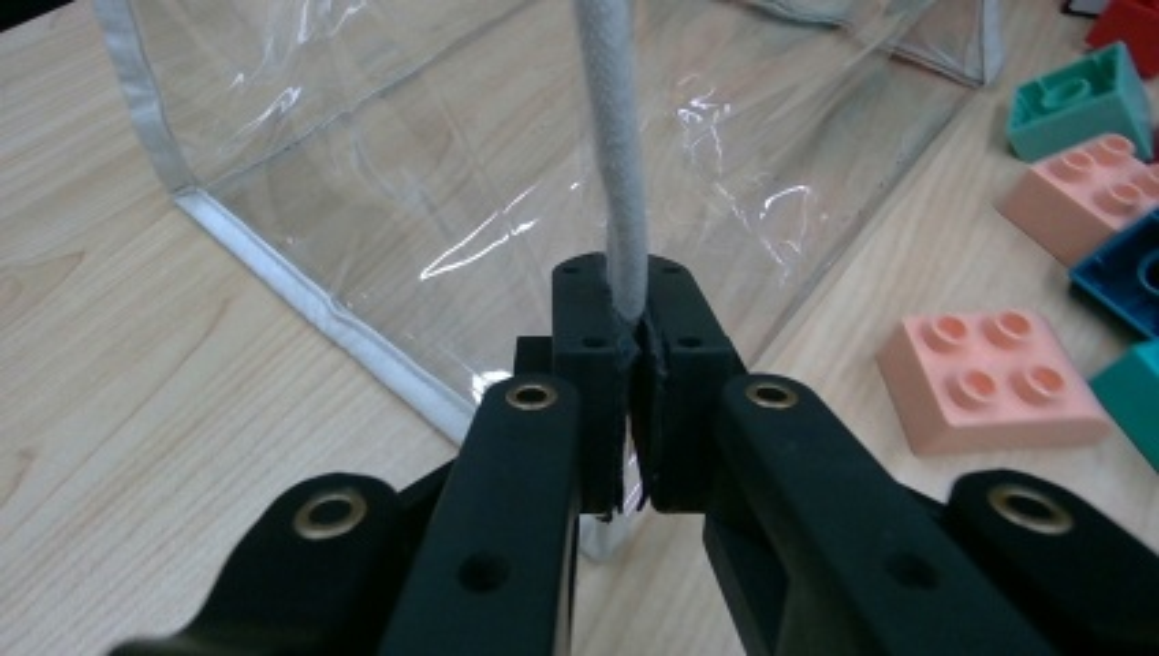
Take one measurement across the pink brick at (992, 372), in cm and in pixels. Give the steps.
Actual size ~ 3.3 cm
Edge pixels: (989, 315), (998, 446)
Apparent size = sqrt((998 - 989)**2 + (446 - 315)**2) = 131 px
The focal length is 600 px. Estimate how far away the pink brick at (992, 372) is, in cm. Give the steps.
Distance from the camera = focal length * actual size / apparent size = 600 * 3.3 / 131 = 15.1 cm
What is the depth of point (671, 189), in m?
0.212
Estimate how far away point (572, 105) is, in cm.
24.2
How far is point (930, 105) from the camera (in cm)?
23.8
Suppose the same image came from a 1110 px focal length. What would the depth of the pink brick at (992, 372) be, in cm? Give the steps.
Distance from the camera = focal length * actual size / apparent size = 1110 * 3.3 / 131 = 28.0 cm
